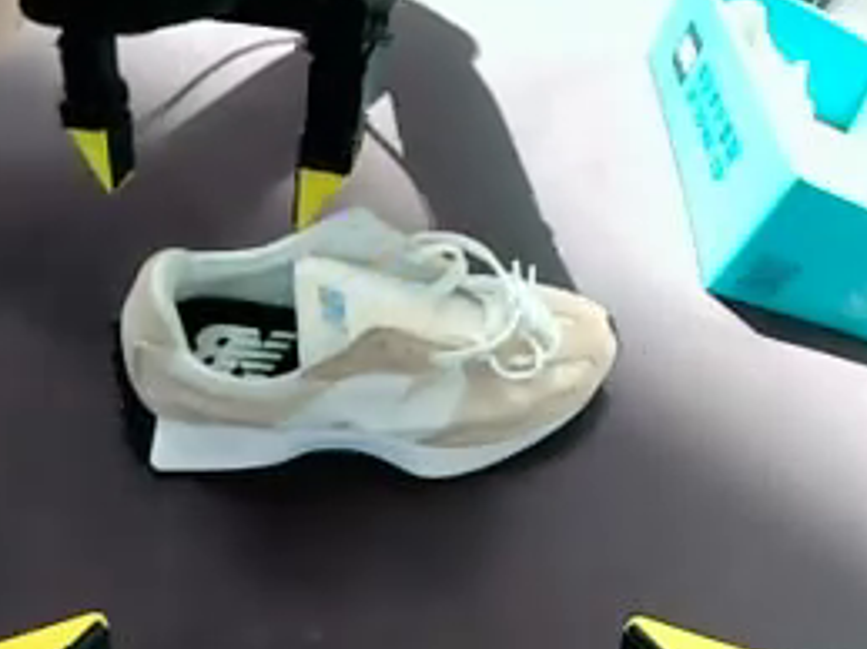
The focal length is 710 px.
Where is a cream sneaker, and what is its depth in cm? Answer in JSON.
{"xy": [389, 356], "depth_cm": 32.2}
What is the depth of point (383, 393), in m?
0.345
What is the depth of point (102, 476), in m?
0.373
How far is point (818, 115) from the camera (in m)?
0.701
